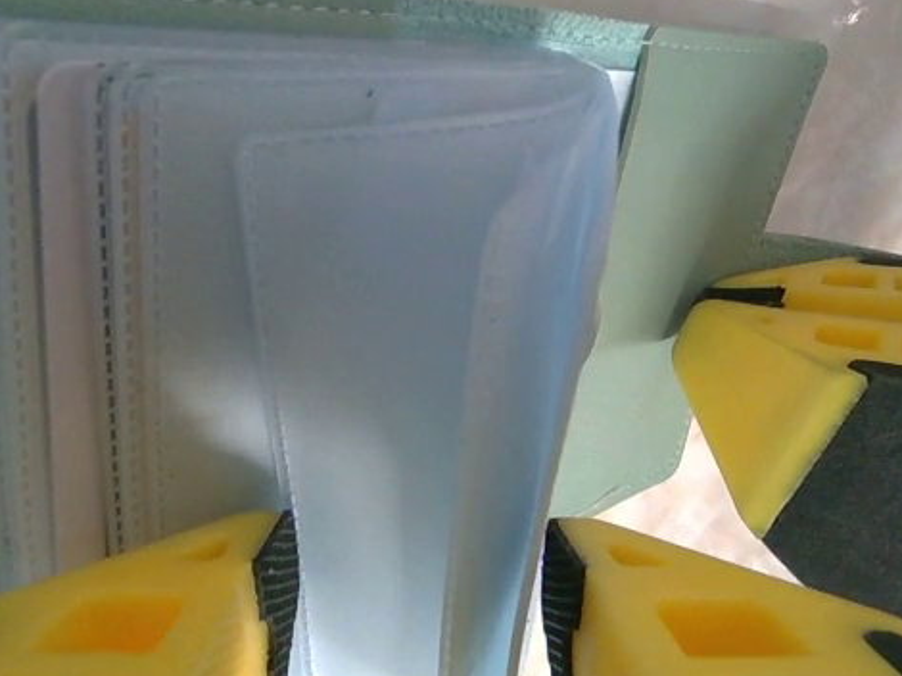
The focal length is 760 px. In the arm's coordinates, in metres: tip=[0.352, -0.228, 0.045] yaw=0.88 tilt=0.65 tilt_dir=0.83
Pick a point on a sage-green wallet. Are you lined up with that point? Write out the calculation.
Sage-green wallet: pixel (716, 106)
Going straight down, the gripper lands at: (348, 474)
Gap right in the image ≈ 0.083 m
Gap up in the image ≈ 0.038 m
Image right, in the arm's axes = (cos(yaw), sin(yaw)) = (cos(0.88), sin(0.88)) = (0.637, 0.771)
Image up, in the arm's axes = (-sin(yaw), cos(yaw)) = (-0.771, 0.637)
Move = gap right × image right + gap up × image up = 0.083 × (0.637, 0.771) + 0.038 × (-0.771, 0.637) = (0.024, 0.088) m
New position = tip + move = (0.352, -0.228) + (0.024, 0.088) = (0.376, -0.140) m
Length of the move = √(0.024² + 0.088²) = 0.091 m
Lined up (within 0.02 m)? 0.091 ≥ 0.02, so no
